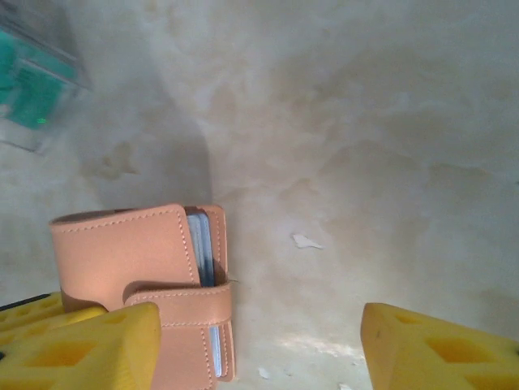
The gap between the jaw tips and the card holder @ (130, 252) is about 8 centimeters.
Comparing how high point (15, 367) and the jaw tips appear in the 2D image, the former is lower.
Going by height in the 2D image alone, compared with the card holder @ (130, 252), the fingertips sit lower.
